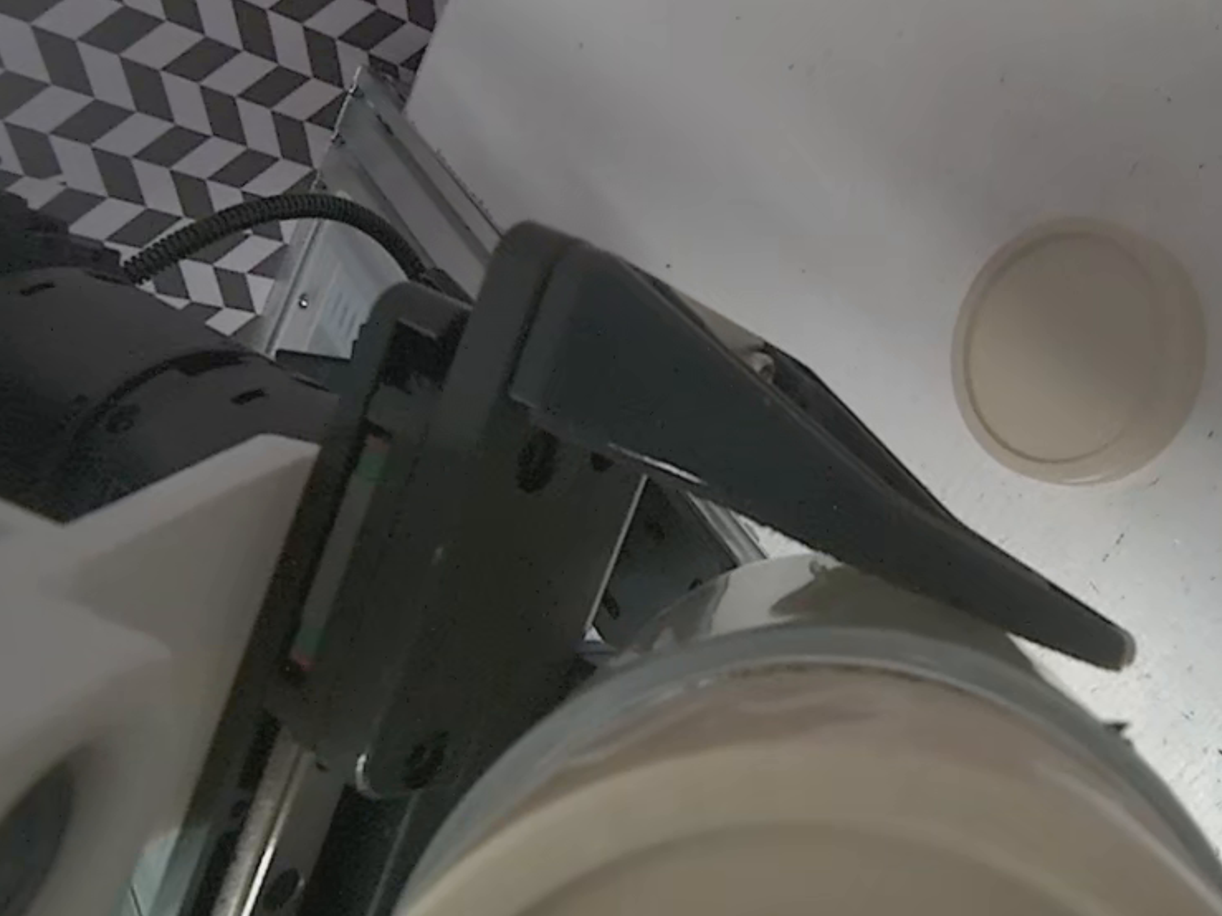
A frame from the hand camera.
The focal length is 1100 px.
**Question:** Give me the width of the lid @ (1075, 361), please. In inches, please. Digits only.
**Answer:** 3.1

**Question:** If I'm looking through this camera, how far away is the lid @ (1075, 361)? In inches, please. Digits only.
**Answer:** 14.0

